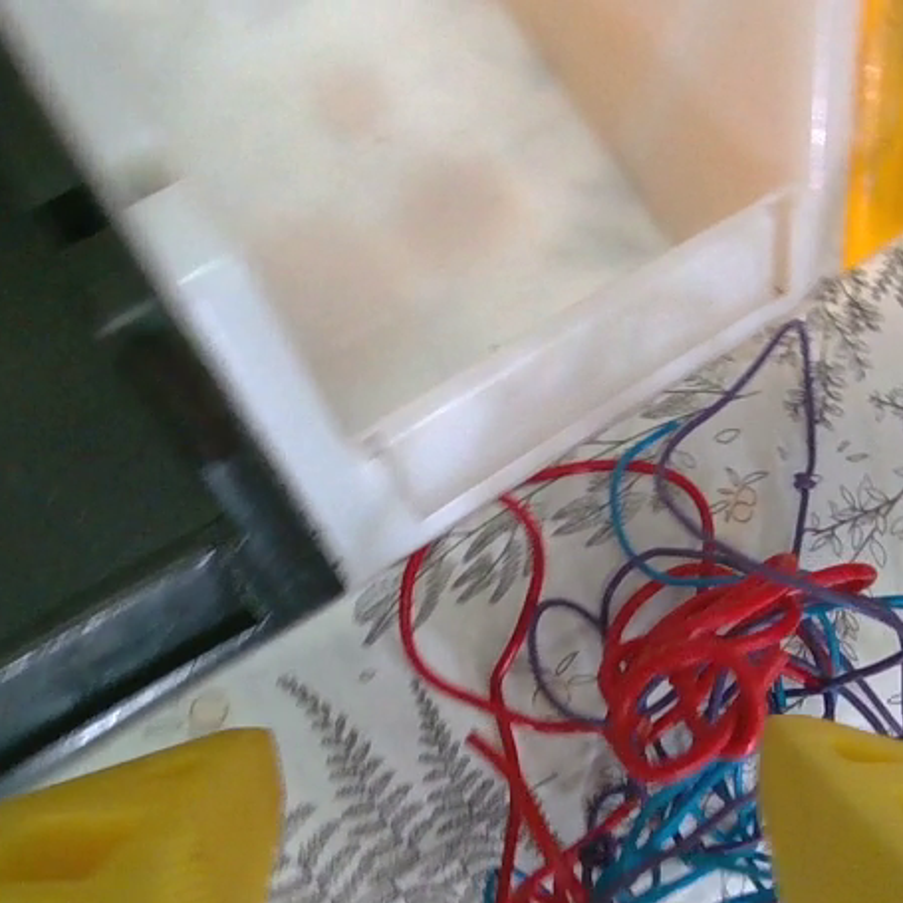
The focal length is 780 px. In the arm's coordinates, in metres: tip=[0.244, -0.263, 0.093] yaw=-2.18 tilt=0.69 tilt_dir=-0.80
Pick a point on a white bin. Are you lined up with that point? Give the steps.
White bin: at (453, 241)
Going straight down, the gripper lands at: (460, 712)
Offset right in the image ≈ -0.002 m
Offset up in the image ≈ 0.110 m
Image right, in the arm's axes = (cos(yaw), sin(yaw)) = (cos(-2.18), sin(-2.18)) = (-0.572, -0.820)
Image up, in the arm's axes = (-sin(yaw), cos(yaw)) = (0.820, -0.572)
Move = offset right * image right + offset up * image up = -0.002 * (-0.572, -0.820) + 0.110 * (0.820, -0.572) = (0.091, -0.061) m
Goal = tip + move = (0.244, -0.263) + (0.091, -0.061) = (0.335, -0.324) m
Length of the move = sqrt(0.091^2 + (-0.061)^2) = 0.110 m
Lined up (within 0.02 m)? 0.110 >= 0.02, so no
